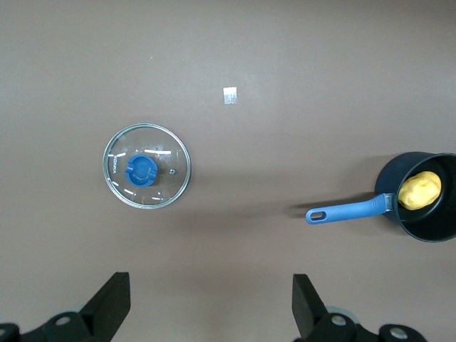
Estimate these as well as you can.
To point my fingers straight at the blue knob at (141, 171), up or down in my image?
In the picture, up.
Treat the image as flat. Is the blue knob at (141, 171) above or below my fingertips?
In the image, the blue knob at (141, 171) is above the fingertips.
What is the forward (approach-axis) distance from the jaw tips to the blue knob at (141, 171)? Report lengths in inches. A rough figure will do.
It's 14 in.
